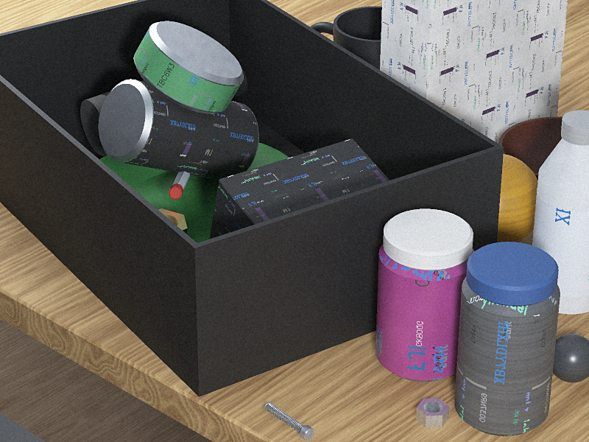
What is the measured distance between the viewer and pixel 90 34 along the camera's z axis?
57.83 inches

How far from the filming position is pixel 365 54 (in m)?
1.498

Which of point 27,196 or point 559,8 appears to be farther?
point 559,8

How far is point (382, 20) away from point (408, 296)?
332 mm

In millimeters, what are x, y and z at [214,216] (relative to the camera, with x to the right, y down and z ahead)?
(-60, -3, 1302)

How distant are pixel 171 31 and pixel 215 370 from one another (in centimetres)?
31.5

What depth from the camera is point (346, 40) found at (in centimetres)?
150.2

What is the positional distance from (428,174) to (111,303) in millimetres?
255

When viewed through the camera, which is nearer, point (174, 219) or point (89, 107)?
point (174, 219)

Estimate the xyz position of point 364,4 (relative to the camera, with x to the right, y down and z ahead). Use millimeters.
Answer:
(72, -223, 1782)

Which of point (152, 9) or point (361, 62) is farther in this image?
point (152, 9)

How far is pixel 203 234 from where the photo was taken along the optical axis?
1355mm

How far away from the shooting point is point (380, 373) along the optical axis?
1.219 metres

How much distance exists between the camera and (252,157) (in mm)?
1416

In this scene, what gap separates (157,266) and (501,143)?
0.385m

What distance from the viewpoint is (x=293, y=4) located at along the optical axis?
1780 millimetres

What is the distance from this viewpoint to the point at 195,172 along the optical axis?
1.400 metres
